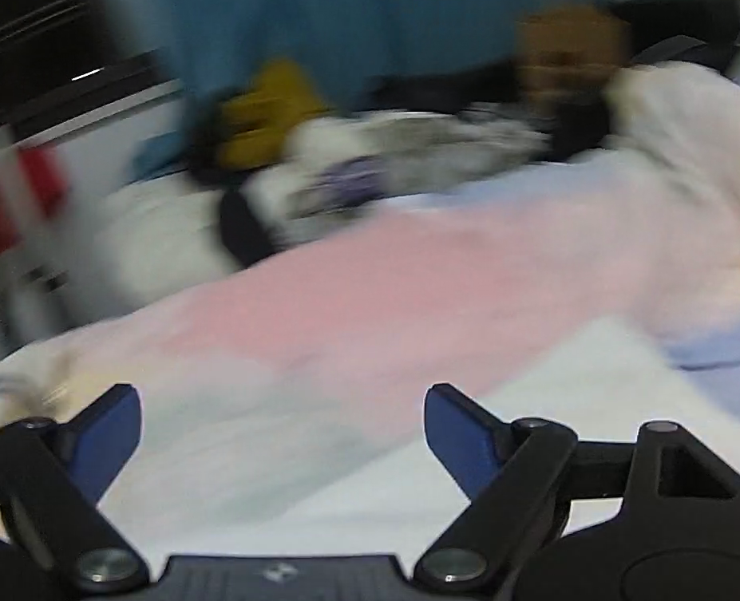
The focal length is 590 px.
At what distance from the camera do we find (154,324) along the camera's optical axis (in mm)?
525

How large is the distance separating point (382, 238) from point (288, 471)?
0.28m

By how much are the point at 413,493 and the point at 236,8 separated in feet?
4.60

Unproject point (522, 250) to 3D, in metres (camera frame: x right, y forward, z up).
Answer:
(0.136, 0.515, 0.043)

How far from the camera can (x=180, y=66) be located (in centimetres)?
137.6

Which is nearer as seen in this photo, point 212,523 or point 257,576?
point 257,576

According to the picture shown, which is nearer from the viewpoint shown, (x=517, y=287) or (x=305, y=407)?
(x=305, y=407)

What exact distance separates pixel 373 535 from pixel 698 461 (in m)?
0.25

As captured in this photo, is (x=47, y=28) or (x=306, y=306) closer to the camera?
(x=306, y=306)

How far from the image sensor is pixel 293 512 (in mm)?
325

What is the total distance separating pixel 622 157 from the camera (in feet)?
2.02

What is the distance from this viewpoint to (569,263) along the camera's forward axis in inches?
19.28

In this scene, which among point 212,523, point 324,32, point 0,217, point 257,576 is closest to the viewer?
point 257,576

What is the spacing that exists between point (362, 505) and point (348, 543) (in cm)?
2.8

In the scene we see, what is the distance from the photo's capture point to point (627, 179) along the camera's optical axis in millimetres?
580

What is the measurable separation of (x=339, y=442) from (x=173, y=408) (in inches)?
5.45

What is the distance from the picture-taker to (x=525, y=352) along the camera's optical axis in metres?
0.42

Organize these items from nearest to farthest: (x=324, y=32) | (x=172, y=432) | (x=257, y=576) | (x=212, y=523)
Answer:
(x=257, y=576) < (x=212, y=523) < (x=172, y=432) < (x=324, y=32)

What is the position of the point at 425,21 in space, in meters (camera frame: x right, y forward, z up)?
(0.169, 1.505, 0.761)

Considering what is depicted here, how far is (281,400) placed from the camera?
417 millimetres

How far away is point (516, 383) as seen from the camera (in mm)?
381

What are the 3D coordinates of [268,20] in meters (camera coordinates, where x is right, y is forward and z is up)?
(-0.248, 1.400, 0.724)

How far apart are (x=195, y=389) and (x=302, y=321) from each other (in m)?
0.11
